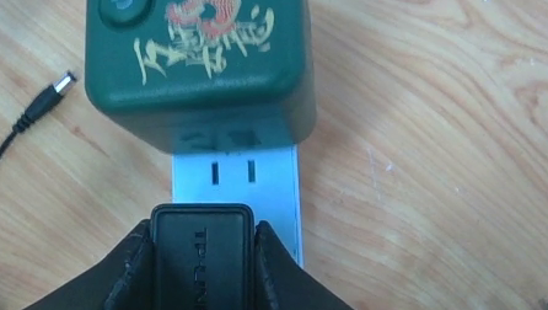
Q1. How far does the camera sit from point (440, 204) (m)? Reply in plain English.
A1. The distance from the camera to point (440, 204) is 0.201m.

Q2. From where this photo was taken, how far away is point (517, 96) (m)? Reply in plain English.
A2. The range from the camera to point (517, 96) is 0.207m.

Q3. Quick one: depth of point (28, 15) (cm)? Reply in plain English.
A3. In camera coordinates, point (28, 15) has a depth of 23.2cm.

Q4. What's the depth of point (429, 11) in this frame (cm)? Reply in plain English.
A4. The range from the camera to point (429, 11) is 21.6cm.

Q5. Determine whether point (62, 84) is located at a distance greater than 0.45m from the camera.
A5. nope

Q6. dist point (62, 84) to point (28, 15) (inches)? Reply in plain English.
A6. Between point (62, 84) and point (28, 15), the distance is 1.6in.

